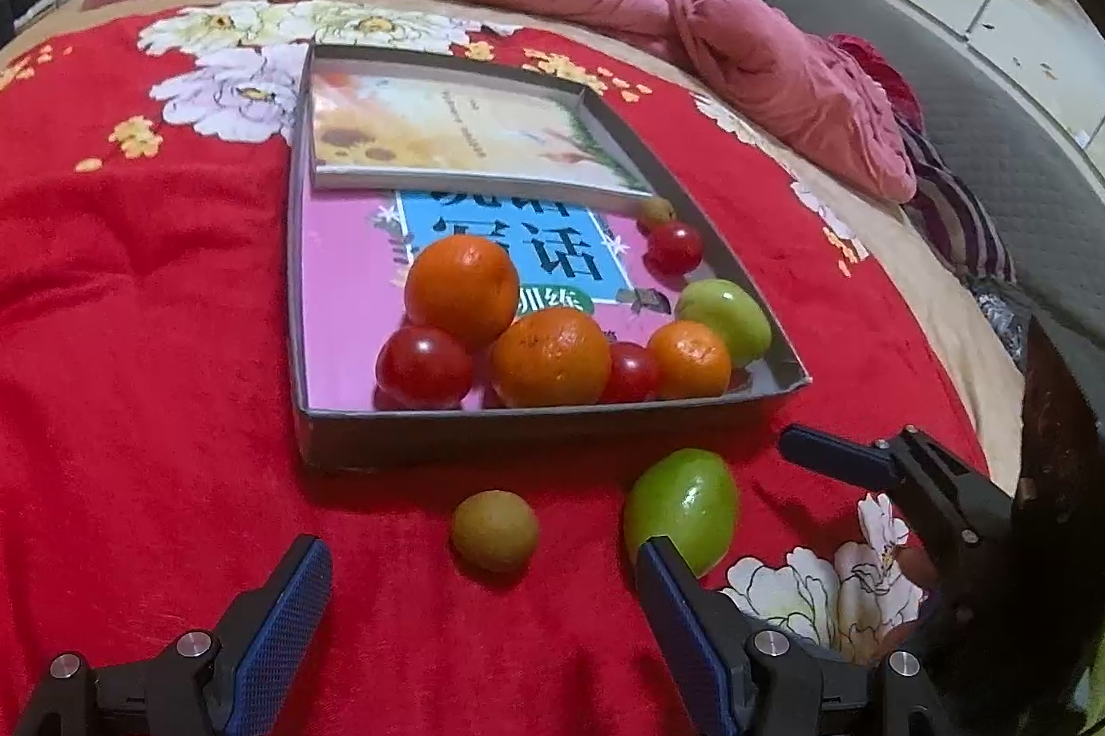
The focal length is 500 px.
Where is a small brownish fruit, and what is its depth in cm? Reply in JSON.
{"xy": [495, 531], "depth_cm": 14.5}
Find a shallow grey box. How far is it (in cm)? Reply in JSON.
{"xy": [539, 425], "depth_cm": 15.5}
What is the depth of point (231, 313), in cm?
16.8
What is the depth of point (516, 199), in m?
0.254
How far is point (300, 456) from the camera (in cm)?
14.9
